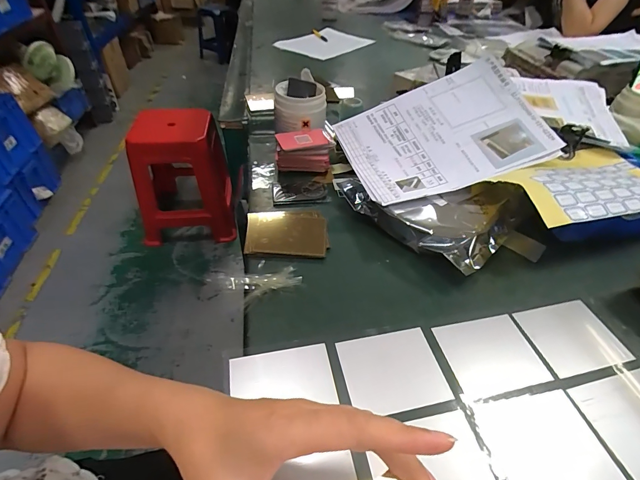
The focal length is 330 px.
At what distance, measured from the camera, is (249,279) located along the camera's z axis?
0.409m

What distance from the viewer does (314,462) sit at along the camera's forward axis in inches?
11.00

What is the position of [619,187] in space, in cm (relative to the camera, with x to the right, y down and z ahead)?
(40.8, -7.2, 45.4)

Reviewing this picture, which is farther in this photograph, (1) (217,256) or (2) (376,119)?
(1) (217,256)

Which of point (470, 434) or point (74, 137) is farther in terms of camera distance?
point (74, 137)

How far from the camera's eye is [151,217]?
1366 mm

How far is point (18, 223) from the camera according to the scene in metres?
1.395

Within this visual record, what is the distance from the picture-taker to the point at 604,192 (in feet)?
1.444

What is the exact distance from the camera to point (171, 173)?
155.4 centimetres

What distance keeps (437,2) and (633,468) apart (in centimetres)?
158.2

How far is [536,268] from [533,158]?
0.160 metres

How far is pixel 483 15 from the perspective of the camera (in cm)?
141.7

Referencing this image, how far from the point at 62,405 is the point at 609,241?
66.2 cm

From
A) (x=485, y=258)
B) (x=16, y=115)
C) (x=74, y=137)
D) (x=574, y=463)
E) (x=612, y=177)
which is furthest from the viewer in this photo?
(x=74, y=137)

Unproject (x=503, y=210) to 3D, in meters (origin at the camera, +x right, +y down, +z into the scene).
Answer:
(0.268, -0.043, 0.486)

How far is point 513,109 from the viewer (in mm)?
524

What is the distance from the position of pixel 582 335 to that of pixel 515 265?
0.111 metres

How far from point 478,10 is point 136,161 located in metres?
1.584

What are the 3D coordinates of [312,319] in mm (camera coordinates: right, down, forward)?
(-9, 90, 378)

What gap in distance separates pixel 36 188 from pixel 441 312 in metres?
1.856

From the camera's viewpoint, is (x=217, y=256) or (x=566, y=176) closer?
(x=566, y=176)

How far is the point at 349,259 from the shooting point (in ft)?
1.442

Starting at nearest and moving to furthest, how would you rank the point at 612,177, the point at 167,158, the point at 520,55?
the point at 612,177, the point at 520,55, the point at 167,158
